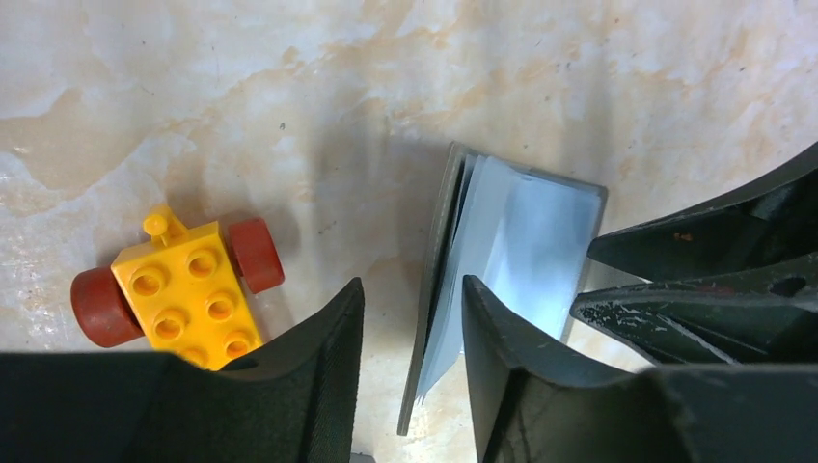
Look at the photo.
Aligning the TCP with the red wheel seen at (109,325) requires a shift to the left.
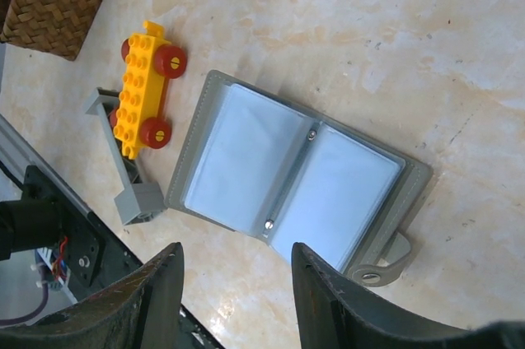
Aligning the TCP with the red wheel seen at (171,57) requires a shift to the left.
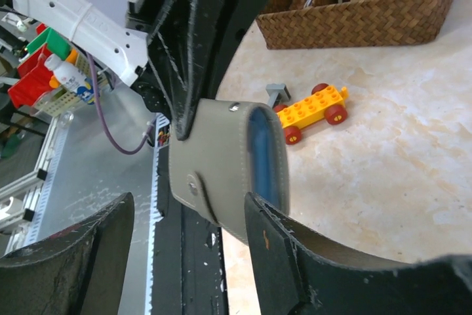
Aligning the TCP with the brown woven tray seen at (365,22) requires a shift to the right.
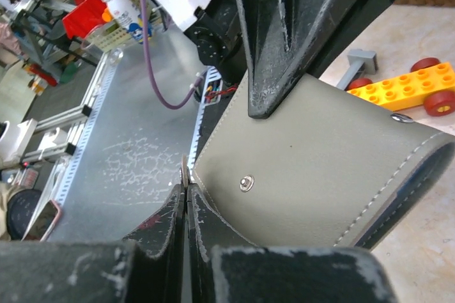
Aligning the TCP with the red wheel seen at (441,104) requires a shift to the right.
